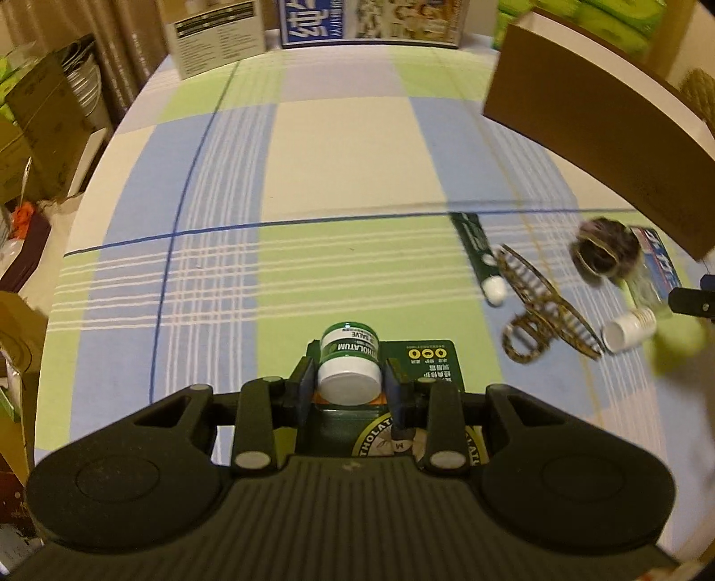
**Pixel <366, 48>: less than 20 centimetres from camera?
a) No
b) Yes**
a)

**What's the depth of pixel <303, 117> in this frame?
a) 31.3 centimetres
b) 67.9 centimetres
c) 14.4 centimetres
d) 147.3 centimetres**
a)

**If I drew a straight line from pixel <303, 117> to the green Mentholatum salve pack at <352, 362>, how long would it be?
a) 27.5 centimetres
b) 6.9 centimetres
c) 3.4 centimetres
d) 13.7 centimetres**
a)

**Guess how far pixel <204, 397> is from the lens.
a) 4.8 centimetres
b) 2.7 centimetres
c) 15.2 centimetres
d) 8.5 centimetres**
d)

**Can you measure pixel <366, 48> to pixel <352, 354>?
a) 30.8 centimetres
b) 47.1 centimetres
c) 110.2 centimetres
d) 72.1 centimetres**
b)

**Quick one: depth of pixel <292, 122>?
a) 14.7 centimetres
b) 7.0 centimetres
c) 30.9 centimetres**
c)

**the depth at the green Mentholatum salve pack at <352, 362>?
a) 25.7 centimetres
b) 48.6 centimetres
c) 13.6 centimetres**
c)

